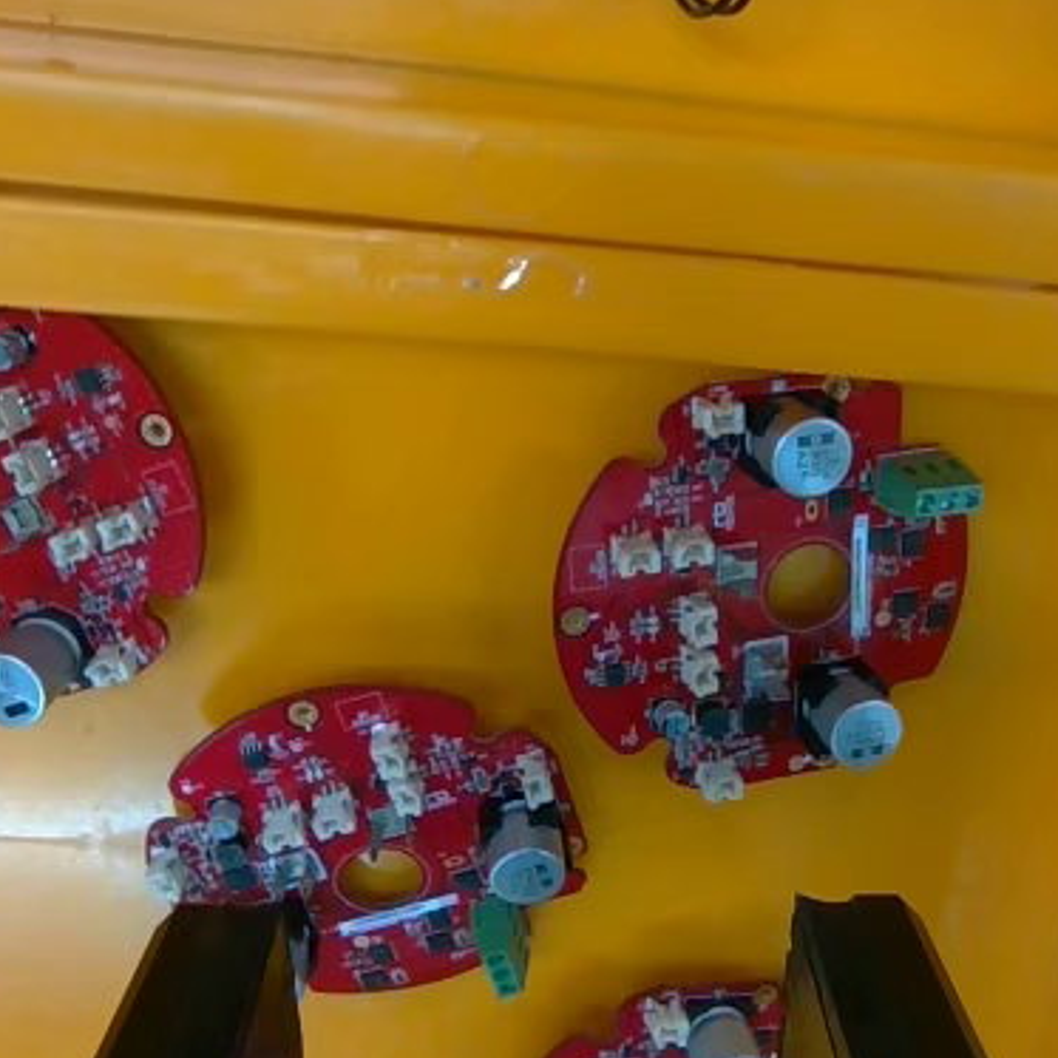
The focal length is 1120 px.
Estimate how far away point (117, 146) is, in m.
0.146
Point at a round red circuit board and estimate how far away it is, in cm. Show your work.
Location: (625, 659)
Endpoints: (555, 603), (964, 557)
Size in pixels = √((964 − 555)² + (603 − 557)²) = 412 px
Actual size ≈ 8.9 cm
Distance = focal length × actual size / size in pixels = 1120 × 8.9 / 412 = 24.2 cm
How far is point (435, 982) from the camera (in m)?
0.263
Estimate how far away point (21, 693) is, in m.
0.208
